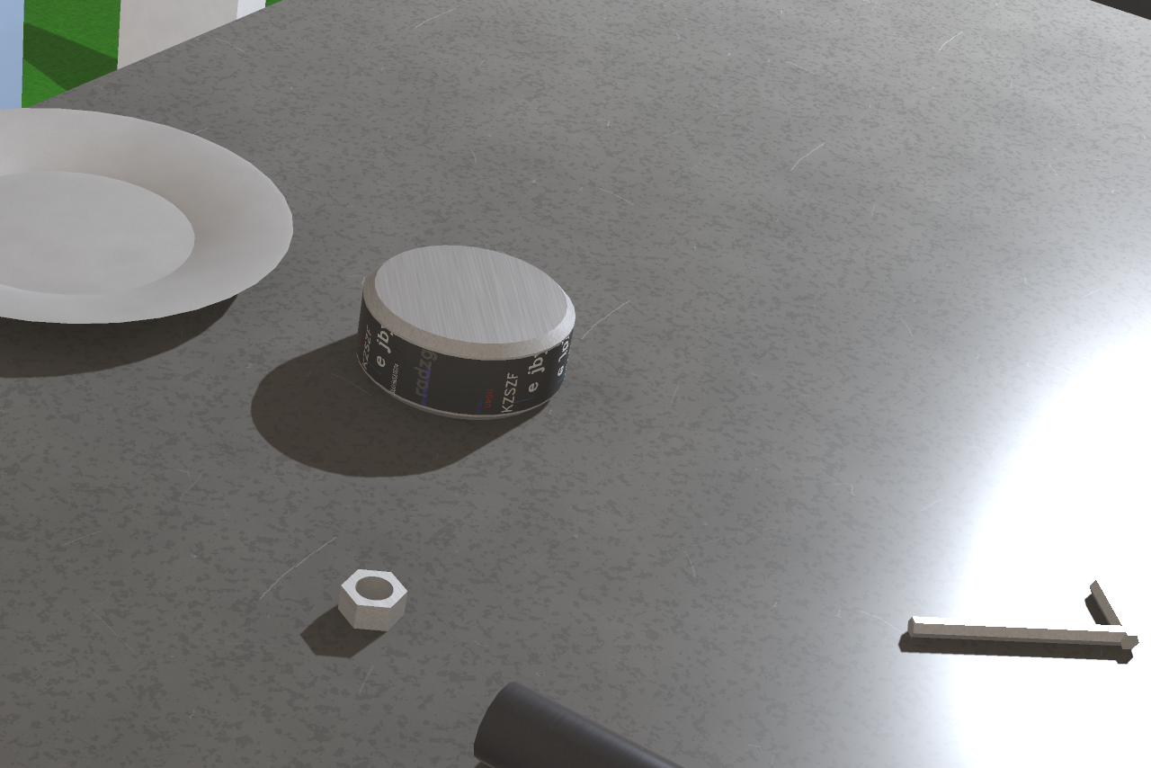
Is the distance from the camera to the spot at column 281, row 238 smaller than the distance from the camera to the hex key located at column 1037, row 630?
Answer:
No
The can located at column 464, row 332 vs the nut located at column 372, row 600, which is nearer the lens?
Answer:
The nut
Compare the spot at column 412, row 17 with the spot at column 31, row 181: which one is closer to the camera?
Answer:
The spot at column 31, row 181
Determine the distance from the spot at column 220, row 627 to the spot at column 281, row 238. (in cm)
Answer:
Roughly 24.2 centimeters
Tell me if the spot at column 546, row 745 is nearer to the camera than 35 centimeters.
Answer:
No
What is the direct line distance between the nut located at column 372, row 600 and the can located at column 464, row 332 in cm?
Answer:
Roughly 14.3 centimeters
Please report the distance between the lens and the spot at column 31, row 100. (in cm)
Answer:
Roughly 307.1 centimeters
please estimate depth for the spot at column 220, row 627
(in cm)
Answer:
Roughly 66.3 centimeters
